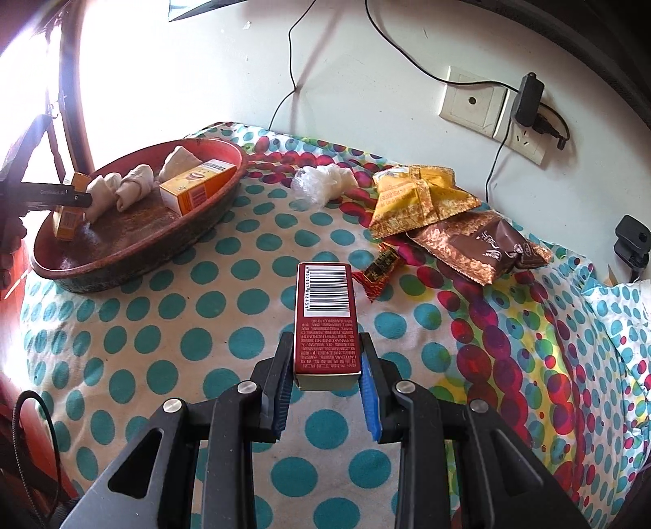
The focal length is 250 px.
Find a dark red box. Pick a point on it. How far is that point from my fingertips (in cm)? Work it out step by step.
Where the fingertips would meet: pixel (326, 345), depth ≈ 12.9 cm
Dark red box: pixel (326, 338), depth ≈ 10.4 cm
Ahead = object depth − fingertip depth = 10.4 − 12.9 = -2.5 cm
Right of the fingertips ≈ 0.0 cm
Down from the fingertips ≈ -1.0 cm
Total distance = √(ahead² + right² + down²) = √((-2.5)² + 0.0² + (-1.0)²) = 2.7 cm
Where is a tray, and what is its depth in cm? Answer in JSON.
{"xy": [141, 226], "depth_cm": 22.7}
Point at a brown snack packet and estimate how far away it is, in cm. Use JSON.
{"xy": [480, 245], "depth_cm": 19.3}
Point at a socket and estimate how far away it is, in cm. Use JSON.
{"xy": [473, 107], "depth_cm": 24.0}
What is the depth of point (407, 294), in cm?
20.2
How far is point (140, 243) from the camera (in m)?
0.155
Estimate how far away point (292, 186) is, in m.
0.270
